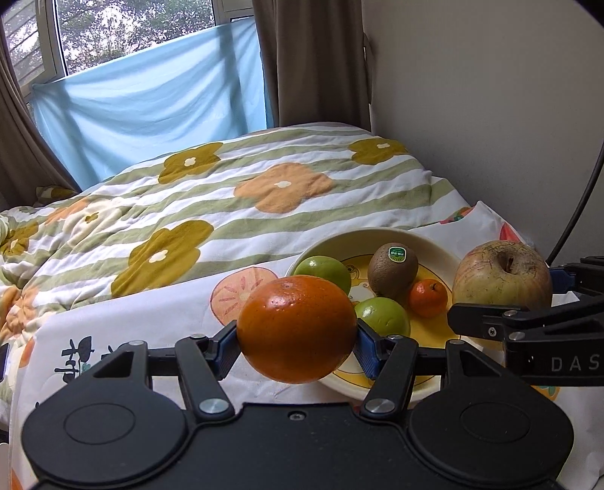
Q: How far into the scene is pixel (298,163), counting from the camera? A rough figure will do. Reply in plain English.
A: The camera's distance to pixel (298,163) comes out to 91 centimetres.
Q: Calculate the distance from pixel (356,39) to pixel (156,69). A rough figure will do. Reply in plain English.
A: Pixel (356,39) and pixel (156,69) are 99 centimetres apart.
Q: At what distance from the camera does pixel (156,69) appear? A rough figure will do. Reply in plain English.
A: The depth of pixel (156,69) is 103 centimetres.
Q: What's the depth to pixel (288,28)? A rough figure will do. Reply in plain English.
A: From the lens, pixel (288,28) is about 94 centimetres away.
